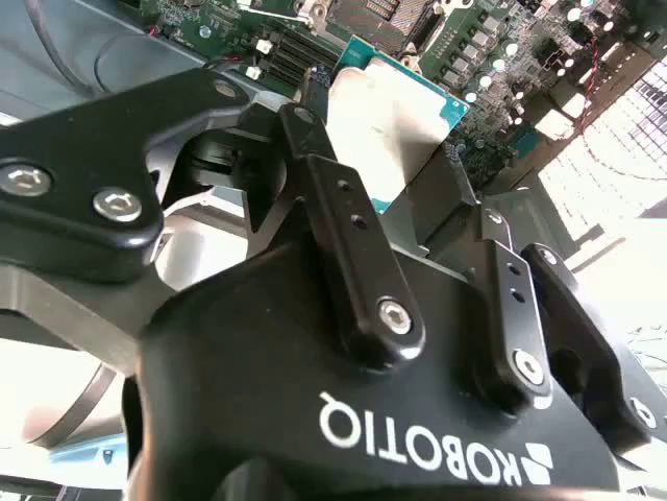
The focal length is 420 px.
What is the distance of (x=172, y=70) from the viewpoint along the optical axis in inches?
10.79

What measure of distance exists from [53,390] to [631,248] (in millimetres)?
378

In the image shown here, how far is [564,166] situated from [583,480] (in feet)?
0.942

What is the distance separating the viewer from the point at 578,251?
0.260 meters

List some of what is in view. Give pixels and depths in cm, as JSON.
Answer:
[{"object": "cpu", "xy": [390, 116], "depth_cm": 13.9}]

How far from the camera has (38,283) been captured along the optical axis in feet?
0.200

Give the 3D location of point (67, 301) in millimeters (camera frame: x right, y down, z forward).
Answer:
(-39, 8, 61)

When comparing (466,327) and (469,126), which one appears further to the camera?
(469,126)

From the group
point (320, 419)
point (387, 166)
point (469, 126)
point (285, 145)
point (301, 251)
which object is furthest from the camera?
point (469, 126)

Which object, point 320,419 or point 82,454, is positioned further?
point 82,454

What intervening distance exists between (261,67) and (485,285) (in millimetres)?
254

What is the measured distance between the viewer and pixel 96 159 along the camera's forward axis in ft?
0.218

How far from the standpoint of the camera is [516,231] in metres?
0.293

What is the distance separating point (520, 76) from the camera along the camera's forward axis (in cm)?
30.3

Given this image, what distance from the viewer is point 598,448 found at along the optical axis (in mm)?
71

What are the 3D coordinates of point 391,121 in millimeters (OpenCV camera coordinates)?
(20, -43, 139)

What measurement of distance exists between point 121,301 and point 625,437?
0.094m

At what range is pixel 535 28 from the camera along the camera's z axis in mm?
280
